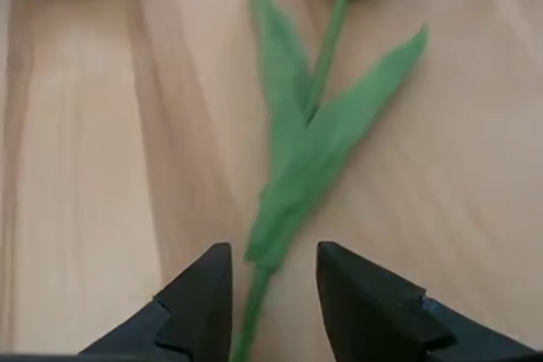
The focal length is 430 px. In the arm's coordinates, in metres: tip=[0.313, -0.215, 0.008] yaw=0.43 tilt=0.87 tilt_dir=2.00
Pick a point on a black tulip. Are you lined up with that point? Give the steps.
Black tulip: pixel (298, 167)
Where the gripper would land if lowered straight down: (267, 284)
Offset right in the picture ≈ 0.010 m
Offset up in the picture ≈ 0.034 m
Picture right, in the arm's axes = (cos(yaw), sin(yaw)) = (cos(0.43), sin(0.43)) = (0.909, 0.417)
Picture up, in the arm's axes = (-sin(yaw), cos(yaw)) = (-0.417, 0.909)
Move = offset right * picture right + offset up * picture up = 0.010 * (0.909, 0.417) + 0.034 * (-0.417, 0.909) = (-0.005, 0.035) m
New position = tip + move = (0.313, -0.215) + (-0.005, 0.035) = (0.308, -0.180) m
Length of the move = sqrt((-0.005)^2 + 0.035^2) = 0.035 m
Lined up (within 0.02 m)? 0.035 >= 0.02, so no
